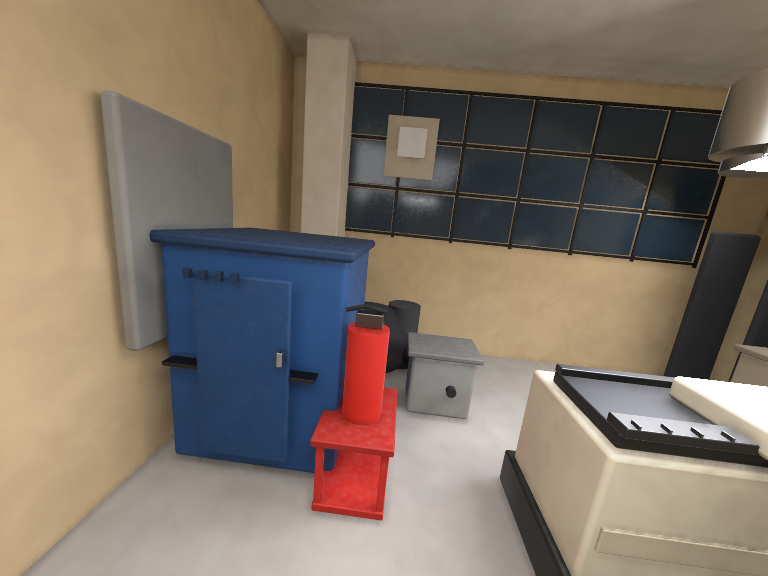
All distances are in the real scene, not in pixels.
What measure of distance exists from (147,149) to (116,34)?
2.005 feet

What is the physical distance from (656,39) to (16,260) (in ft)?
17.432

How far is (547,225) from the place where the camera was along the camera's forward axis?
4.204 metres

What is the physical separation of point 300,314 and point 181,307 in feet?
2.707

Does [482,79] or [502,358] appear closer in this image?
[482,79]

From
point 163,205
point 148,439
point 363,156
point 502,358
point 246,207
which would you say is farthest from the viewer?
point 502,358

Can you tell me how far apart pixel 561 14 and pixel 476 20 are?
777 mm

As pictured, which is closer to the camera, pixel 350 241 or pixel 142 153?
pixel 142 153

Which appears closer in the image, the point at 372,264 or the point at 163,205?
the point at 163,205

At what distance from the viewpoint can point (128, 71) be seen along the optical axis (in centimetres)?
175.6

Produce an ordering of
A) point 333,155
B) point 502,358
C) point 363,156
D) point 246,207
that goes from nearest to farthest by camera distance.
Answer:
point 246,207, point 333,155, point 363,156, point 502,358

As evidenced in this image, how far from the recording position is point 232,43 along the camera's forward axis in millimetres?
2678

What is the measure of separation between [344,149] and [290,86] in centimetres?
119.6

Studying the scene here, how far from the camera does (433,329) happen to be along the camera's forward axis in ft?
15.364

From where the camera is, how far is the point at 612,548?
138.5 cm

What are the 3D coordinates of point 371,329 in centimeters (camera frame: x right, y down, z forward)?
(-8.3, 27.5, 195.2)

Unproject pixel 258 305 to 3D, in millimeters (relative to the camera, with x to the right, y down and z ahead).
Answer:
(-785, 109, 1845)

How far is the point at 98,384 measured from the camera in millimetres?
1782

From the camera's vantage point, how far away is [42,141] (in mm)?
1385

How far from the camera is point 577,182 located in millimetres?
4060

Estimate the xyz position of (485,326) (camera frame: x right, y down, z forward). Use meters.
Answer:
(1.588, 0.602, 4.614)

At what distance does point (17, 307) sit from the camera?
1.360m

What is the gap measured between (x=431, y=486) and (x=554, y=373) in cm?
124.0
